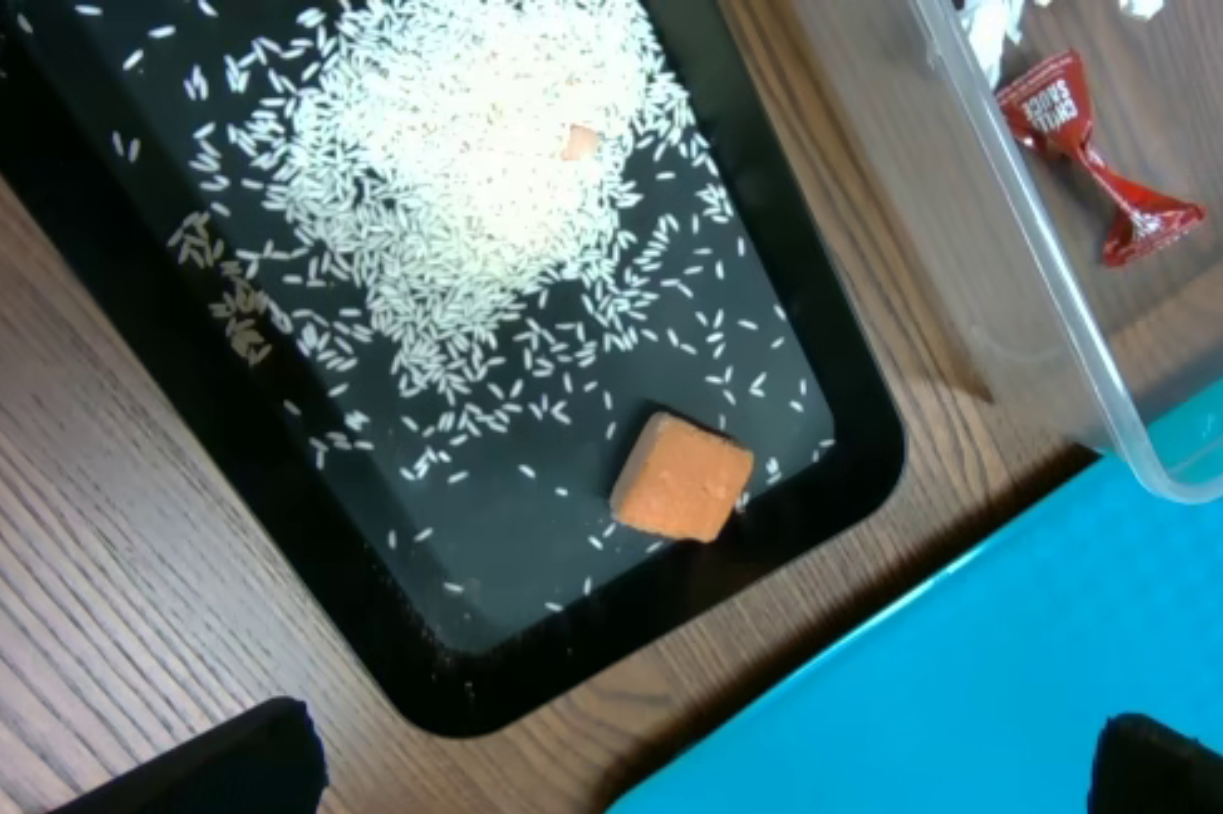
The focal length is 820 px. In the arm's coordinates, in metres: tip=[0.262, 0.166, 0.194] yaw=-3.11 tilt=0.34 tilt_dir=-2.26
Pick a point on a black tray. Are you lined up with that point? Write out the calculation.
Black tray: pixel (480, 629)
Where the gripper would land: (576, 437)
Offset right in the image ≈ -0.035 m
Offset up in the image ≈ -0.069 m
Image right, in the arm's axes = (cos(yaw), sin(yaw)) = (cos(-3.11), sin(-3.11)) = (-1.000, -0.032)
Image up, in the arm's axes = (-sin(yaw), cos(yaw)) = (0.032, -1.000)
Move = offset right × image right + offset up × image up = -0.035 × (-1.000, -0.032) + (-0.069) × (0.032, -1.000) = (0.033, 0.070) m
Target = tip + move = (0.262, 0.166) + (0.033, 0.070) = (0.295, 0.236) m
Distance to move = √(0.033² + 0.070²) = 0.077 m
Lined up (within 0.02 m)? 0.077 ≥ 0.02, so no
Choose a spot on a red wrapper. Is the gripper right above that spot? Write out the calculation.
Red wrapper: pixel (1043, 101)
Where the gripper would land: (576, 437)
Offset right in the image ≈ 0.159 m
Offset up in the image ≈ 0.116 m
Image right, in the arm's axes = (cos(yaw), sin(yaw)) = (cos(-3.11), sin(-3.11)) = (-1.000, -0.032)
Image up, in the arm's axes = (-sin(yaw), cos(yaw)) = (0.032, -1.000)
Move = offset right × image right + offset up × image up = 0.159 × (-1.000, -0.032) + 0.116 × (0.032, -1.000) = (-0.155, -0.121) m
Target = tip + move = (0.262, 0.166) + (-0.155, -0.121) = (0.107, 0.045) m
Distance to move = √((-0.155)² + (-0.121)²) = 0.197 m
Lined up (within 0.02 m)? 0.197 ≥ 0.02, so no
